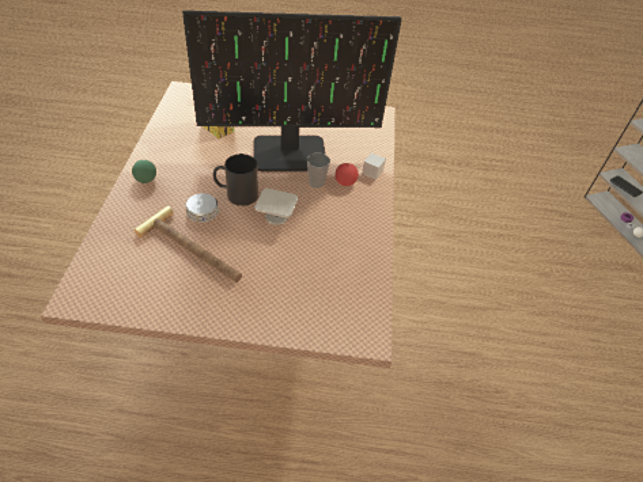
Measured from the camera, the can near (201, 208) is 1.39 m away.
Comparing the hammer near (185, 242) with the surface at (511, 353), the object at greater depth is the surface at (511, 353).
Seen from the camera, the mug near (239, 183) lies at a depth of 1.40 m.
The depth of the surface at (67, 197) is 2.67 m.
The vector from the hammer near (185, 242) to the mug near (239, 183) has a length of 0.21 m.
From the viewpoint of this photo, the cup near (317, 169) is 1.46 m away.
